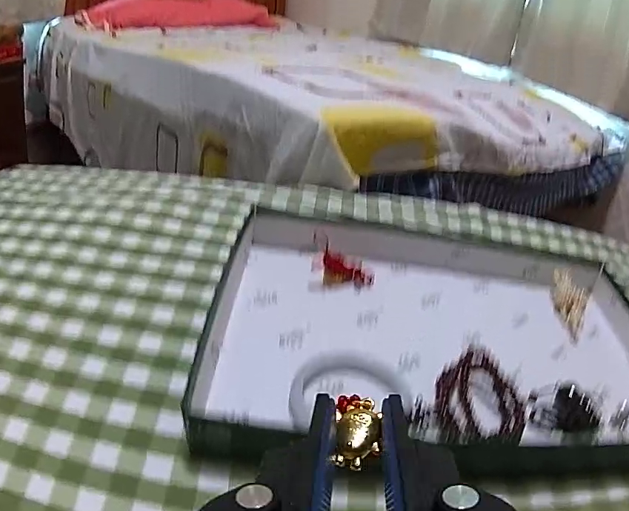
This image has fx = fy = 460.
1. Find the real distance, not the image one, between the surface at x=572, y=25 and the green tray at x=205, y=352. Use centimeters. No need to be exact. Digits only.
182
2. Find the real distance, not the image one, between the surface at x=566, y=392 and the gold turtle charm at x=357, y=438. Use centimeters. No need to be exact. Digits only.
21
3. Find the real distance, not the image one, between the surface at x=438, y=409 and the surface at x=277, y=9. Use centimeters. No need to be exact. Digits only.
300
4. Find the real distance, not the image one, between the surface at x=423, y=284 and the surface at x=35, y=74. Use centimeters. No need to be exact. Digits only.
232
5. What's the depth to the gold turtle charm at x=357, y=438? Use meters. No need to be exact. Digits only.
0.12
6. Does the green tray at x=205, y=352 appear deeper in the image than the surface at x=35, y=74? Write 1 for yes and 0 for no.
0
